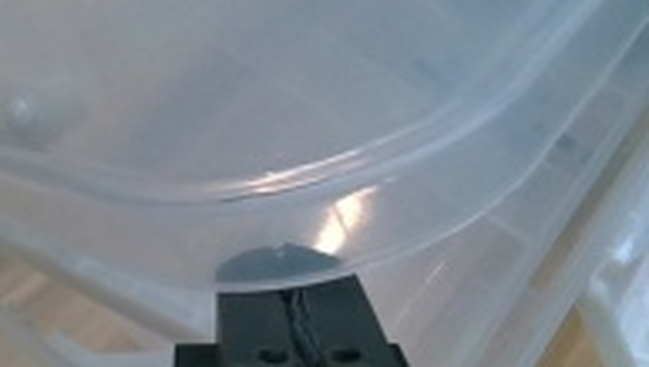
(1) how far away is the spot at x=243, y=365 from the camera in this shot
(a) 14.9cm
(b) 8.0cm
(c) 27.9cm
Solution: b
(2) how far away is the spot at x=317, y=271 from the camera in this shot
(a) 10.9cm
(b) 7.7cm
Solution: a
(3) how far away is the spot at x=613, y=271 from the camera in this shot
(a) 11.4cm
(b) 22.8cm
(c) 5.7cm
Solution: b
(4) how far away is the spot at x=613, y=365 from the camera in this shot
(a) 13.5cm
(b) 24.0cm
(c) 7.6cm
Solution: b
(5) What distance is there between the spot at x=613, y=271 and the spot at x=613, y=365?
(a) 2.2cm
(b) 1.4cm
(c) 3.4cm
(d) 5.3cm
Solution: c
